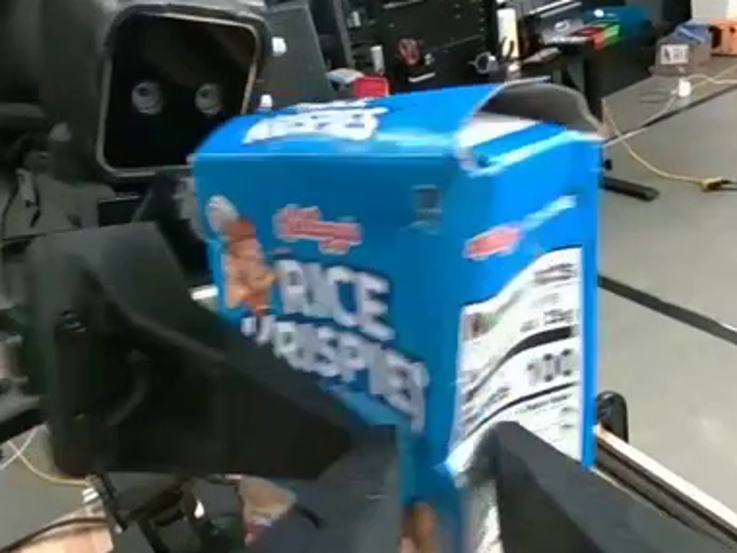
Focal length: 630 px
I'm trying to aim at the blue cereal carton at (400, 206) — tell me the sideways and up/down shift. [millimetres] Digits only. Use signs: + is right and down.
[-9, -41]
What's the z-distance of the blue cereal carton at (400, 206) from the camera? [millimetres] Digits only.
96
